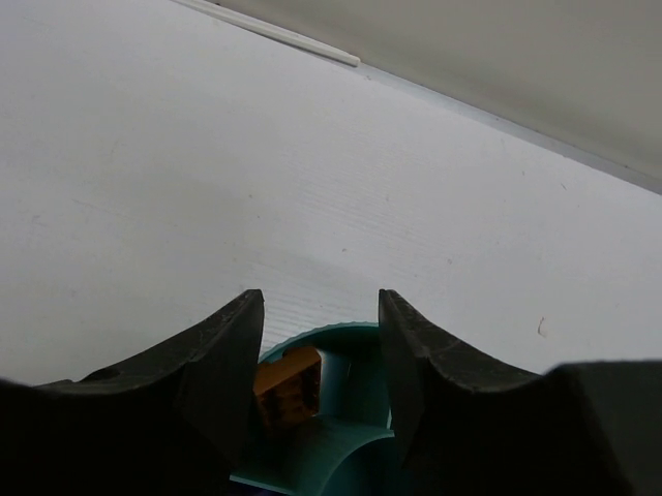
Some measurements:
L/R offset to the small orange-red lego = 1.5 centimeters to the left
